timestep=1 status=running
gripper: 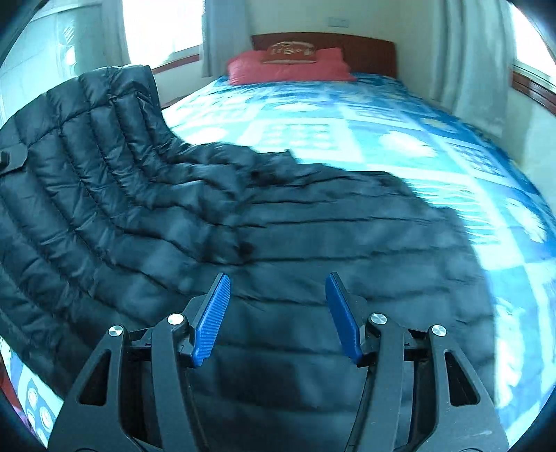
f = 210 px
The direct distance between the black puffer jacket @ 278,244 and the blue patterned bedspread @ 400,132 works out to 0.46 m.
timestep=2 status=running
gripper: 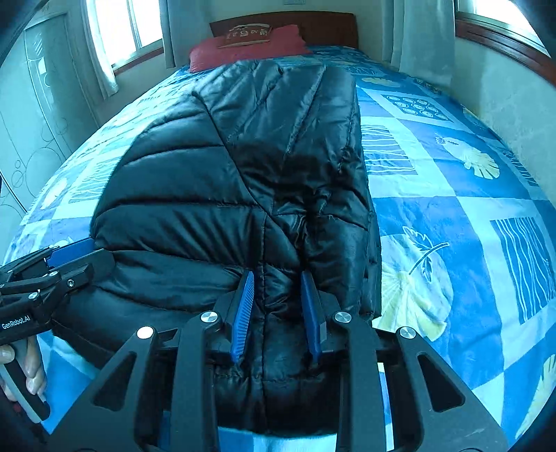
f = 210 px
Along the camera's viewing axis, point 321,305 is 0.09 m out.
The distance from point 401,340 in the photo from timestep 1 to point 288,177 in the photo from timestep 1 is 0.25 m.
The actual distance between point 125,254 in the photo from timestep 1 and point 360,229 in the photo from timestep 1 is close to 0.26 m.
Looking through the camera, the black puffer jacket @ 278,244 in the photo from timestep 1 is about 0.21 m away.
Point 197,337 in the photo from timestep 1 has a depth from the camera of 0.07 m.
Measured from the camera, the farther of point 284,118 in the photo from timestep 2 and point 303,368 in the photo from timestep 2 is point 284,118 in the photo from timestep 2.
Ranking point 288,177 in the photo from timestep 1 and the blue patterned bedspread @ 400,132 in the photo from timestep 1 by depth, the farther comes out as the blue patterned bedspread @ 400,132 in the photo from timestep 1.
